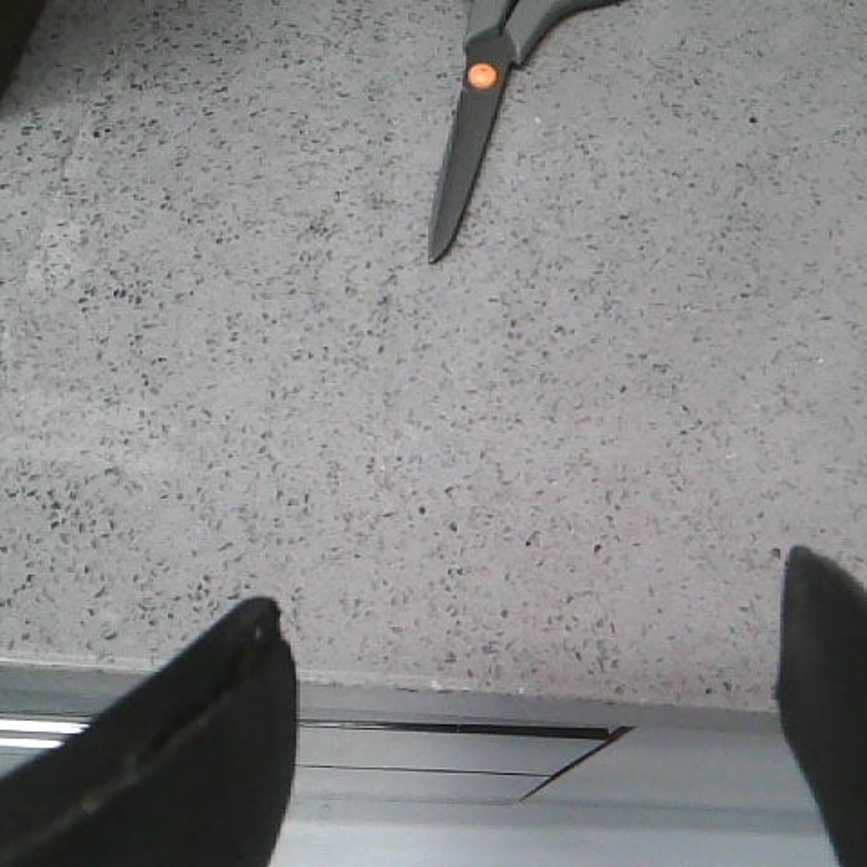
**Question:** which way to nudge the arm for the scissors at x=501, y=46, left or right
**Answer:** left

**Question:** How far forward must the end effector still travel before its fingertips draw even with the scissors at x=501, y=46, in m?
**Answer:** 0.260 meters

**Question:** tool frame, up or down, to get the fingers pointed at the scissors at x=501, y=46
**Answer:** up

